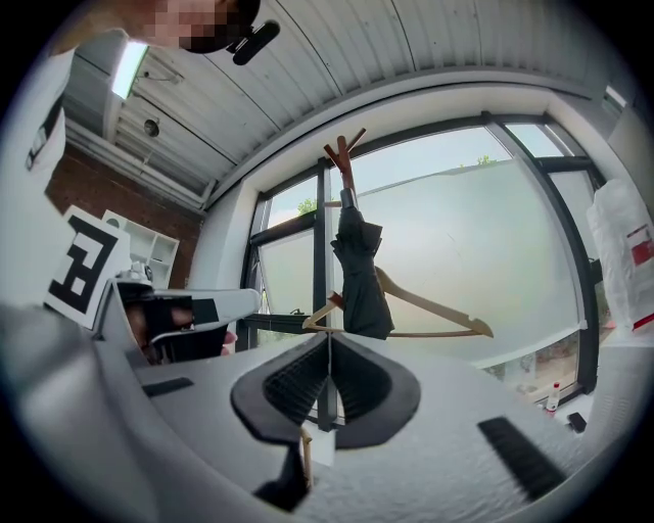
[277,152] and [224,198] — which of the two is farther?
[224,198]

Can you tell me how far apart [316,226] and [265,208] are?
1045mm

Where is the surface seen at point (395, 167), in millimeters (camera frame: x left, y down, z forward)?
(-551, -748, 1093)

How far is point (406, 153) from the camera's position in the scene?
3.547ft

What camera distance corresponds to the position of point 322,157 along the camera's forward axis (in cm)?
139.3

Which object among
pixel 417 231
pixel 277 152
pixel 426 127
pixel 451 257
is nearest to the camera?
pixel 451 257

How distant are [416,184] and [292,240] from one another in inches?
44.06

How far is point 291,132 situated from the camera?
1210mm

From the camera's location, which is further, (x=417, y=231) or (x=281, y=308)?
(x=281, y=308)

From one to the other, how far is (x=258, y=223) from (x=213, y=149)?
1.14 metres

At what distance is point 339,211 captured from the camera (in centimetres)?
120.6

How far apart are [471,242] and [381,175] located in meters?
0.83

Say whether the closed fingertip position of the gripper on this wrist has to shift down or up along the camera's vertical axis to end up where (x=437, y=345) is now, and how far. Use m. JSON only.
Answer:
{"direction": "down", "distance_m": 0.413}

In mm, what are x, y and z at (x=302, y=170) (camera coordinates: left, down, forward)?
(277, -971, 1546)

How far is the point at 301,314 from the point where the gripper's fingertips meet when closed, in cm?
115.3

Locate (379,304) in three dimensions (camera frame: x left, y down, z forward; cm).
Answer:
(-7.5, 6.8, 21.5)

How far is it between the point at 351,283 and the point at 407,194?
40.24 inches

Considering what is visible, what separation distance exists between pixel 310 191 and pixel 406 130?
109.3 centimetres

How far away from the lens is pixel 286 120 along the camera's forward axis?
1.23 meters

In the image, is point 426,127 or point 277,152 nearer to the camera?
point 426,127

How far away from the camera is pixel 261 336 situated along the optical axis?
1344 mm

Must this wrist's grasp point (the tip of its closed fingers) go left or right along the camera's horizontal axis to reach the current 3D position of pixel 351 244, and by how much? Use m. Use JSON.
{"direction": "right", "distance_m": 0.046}

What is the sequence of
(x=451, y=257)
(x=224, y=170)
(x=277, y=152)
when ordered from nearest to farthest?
(x=451, y=257), (x=277, y=152), (x=224, y=170)

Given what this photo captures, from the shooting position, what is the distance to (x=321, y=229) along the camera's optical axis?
1119mm

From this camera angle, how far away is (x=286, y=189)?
1688 millimetres

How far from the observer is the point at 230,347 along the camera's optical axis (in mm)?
1141

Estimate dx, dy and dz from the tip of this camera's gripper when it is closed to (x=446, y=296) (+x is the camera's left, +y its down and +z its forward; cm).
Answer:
(-64.4, 15.3, 59.9)
